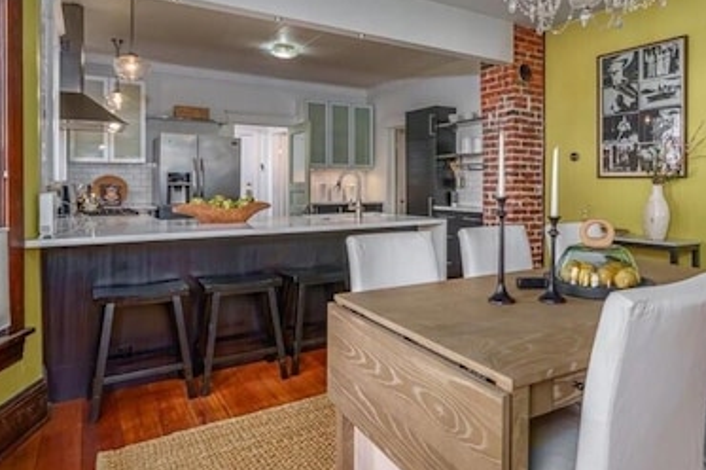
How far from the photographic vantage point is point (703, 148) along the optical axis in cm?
322

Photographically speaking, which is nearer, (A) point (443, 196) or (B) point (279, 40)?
(B) point (279, 40)

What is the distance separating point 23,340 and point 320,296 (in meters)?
1.67

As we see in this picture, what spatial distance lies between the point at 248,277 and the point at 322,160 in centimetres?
392

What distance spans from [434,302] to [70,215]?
3.54 m

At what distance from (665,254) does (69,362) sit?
385 cm

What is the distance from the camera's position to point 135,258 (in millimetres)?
3070

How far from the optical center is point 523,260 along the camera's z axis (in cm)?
260

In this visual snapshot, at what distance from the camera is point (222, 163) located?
6.31m

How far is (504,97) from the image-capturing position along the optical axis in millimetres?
4355

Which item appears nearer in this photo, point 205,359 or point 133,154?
point 205,359

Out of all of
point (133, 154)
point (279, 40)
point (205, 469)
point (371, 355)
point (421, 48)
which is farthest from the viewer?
point (133, 154)

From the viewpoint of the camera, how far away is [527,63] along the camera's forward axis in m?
4.33

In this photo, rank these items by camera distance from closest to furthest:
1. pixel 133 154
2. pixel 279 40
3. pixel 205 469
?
pixel 205 469 < pixel 279 40 < pixel 133 154

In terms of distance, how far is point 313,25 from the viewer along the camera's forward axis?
3.45 meters

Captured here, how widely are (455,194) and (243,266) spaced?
3.42 meters

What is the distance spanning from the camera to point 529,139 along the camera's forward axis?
173 inches

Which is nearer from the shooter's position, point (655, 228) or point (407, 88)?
point (655, 228)

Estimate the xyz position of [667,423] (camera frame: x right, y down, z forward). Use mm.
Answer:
(660, 390, 1035)

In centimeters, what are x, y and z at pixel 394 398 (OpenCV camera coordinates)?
(12, 44, 144)

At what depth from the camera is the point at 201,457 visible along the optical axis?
2237 mm

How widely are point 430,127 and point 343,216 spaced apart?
2.55 m

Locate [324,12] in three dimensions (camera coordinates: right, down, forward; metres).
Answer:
(-0.19, -1.55, 3.40)
